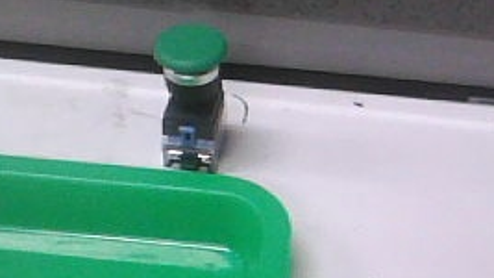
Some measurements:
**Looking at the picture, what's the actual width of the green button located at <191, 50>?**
The estimated width of the green button located at <191, 50> is 3.7 cm.

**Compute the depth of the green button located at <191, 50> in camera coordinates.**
Relative to the camera, the green button located at <191, 50> sits at a depth of 46.7 cm.

